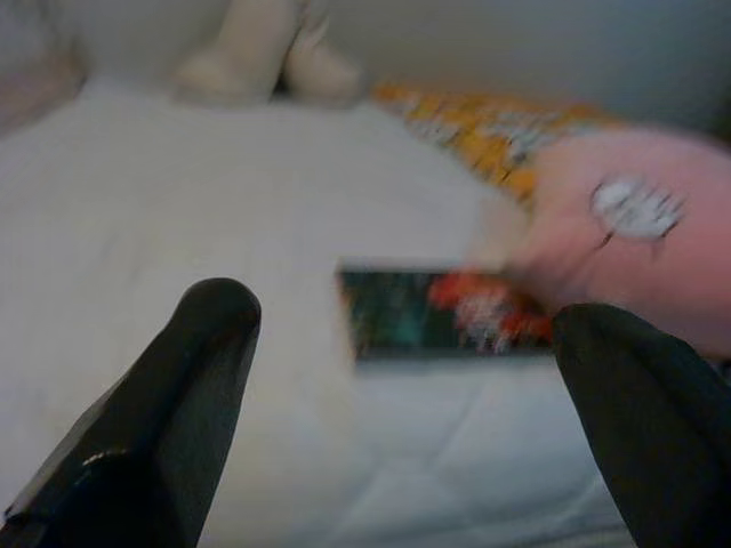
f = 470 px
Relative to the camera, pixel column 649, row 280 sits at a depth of 37.9 cm.
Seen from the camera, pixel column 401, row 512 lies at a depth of 33.2 cm.
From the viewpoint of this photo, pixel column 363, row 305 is 44.6 cm away.
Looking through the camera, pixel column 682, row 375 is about 7.0 cm away.
